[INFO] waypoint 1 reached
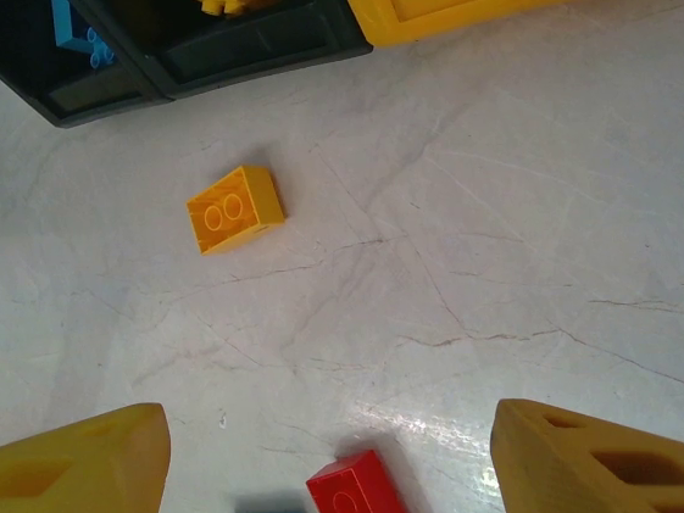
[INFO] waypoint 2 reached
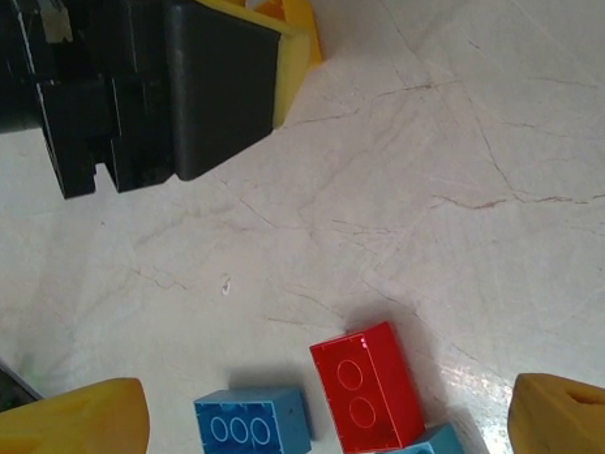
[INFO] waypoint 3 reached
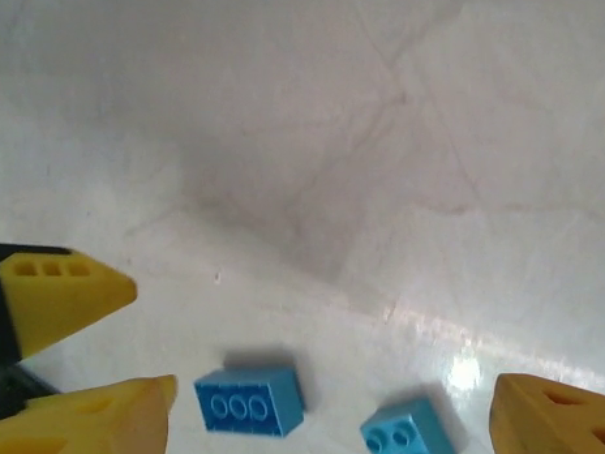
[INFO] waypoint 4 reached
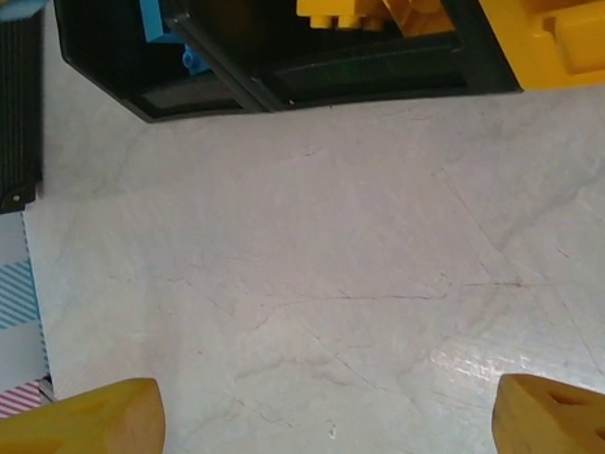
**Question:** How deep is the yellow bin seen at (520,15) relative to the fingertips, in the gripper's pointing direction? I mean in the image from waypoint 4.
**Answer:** around 3.2 inches

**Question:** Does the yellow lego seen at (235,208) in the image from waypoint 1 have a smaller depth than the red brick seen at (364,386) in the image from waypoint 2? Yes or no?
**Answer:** no

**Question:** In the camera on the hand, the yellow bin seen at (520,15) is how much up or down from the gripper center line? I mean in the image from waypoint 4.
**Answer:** 2.3 inches up

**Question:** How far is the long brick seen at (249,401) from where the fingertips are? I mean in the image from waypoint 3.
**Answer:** around 8.2 inches

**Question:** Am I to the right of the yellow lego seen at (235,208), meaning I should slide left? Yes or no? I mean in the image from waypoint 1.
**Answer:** yes

